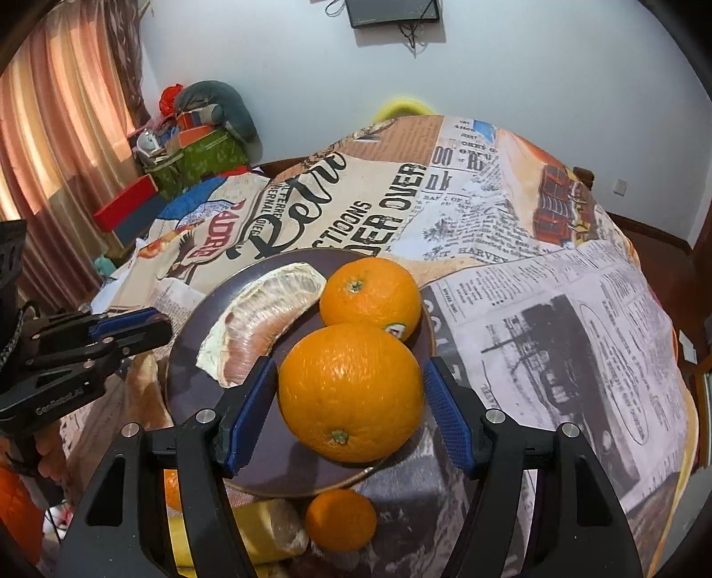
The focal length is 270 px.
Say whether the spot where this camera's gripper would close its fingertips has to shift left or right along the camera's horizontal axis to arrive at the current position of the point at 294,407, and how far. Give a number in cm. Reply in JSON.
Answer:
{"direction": "left", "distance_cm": 2.3}

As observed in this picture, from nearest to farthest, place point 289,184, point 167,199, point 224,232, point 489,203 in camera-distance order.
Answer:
point 489,203
point 224,232
point 289,184
point 167,199

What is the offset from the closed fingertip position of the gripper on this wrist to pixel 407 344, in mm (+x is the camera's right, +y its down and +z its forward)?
(36, -6, 38)

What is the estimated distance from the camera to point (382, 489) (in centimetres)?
11.6

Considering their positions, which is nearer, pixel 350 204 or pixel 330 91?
pixel 350 204

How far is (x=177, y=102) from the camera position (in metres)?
1.133

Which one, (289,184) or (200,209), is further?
(200,209)

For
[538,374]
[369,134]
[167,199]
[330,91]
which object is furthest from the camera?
[330,91]

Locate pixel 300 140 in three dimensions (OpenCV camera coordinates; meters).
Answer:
(-0.270, -0.882, 1.376)

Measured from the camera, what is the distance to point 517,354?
154mm

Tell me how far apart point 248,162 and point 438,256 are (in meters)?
1.714

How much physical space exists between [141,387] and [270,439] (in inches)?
4.27

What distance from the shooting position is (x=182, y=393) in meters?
0.164

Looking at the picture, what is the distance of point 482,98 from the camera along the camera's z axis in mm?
911

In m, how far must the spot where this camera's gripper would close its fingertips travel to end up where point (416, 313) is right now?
0.053

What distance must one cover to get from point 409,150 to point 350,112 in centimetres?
103.8

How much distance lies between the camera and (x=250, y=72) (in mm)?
1089

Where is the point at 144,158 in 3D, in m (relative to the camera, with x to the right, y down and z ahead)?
(-1.284, -0.866, 1.219)

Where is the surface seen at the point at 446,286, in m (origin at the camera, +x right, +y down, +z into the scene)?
(0.075, -0.007, 0.200)

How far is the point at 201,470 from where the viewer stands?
0.170 ft

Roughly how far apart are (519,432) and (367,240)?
0.248 metres

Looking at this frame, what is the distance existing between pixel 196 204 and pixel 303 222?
0.740m

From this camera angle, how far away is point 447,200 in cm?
32.2

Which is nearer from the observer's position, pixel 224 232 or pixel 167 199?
pixel 224 232

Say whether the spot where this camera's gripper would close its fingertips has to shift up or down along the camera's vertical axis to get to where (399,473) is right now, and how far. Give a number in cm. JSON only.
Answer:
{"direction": "down", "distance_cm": 5.6}

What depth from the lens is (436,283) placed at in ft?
0.672

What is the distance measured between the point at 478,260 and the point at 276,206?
0.269m
